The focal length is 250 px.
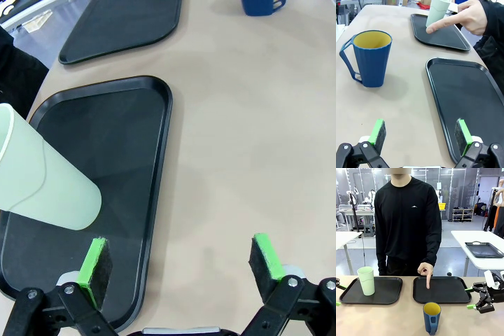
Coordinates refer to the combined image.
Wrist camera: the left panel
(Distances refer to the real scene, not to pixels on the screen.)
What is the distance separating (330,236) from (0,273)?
1.426 ft

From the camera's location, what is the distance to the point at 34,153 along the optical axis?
18.9 centimetres

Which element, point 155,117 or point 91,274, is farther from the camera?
point 155,117

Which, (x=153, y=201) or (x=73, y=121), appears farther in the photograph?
(x=73, y=121)

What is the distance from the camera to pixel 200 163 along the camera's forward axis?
0.937ft

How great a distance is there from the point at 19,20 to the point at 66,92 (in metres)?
0.842

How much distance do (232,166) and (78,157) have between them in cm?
21.0

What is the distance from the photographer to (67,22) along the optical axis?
249.9 cm

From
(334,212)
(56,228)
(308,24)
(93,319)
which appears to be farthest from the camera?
(308,24)

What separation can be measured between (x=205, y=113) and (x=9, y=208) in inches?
9.66

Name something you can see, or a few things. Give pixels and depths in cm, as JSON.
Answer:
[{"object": "tumbler", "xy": [28, 182], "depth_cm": 18.8}]

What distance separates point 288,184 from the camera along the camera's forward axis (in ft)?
0.802

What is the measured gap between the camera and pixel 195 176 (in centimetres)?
28.1

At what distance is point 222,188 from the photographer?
0.265 meters

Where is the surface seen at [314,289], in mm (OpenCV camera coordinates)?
(61, 51, 85)

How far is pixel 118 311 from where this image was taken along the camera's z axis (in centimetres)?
23.9

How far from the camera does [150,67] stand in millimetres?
381

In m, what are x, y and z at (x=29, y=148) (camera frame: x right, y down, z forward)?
(-0.111, -0.016, 0.183)
